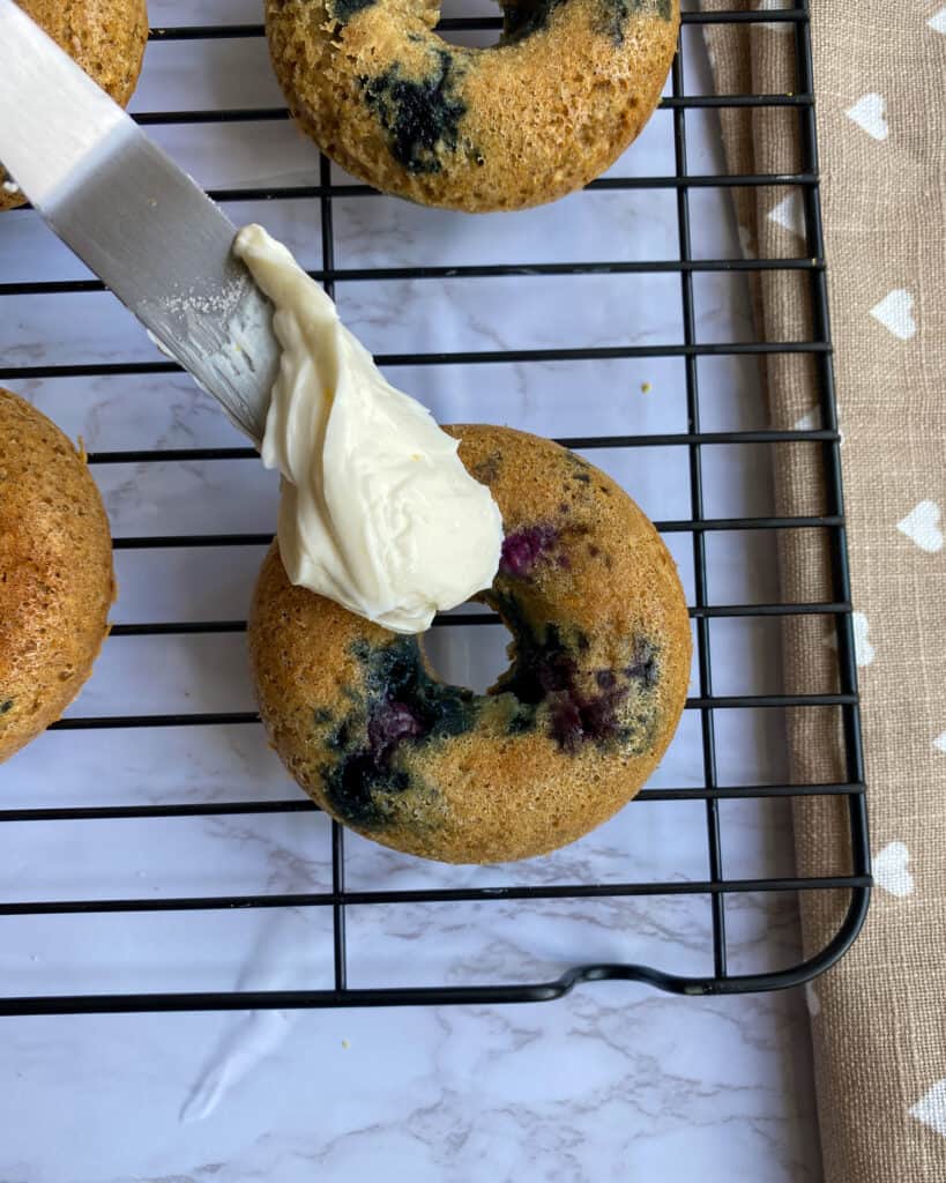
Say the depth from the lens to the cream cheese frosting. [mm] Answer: 271
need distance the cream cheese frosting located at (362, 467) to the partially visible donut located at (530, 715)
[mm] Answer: 55
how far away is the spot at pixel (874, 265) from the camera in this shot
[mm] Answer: 328
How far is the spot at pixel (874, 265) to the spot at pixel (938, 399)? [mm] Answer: 29
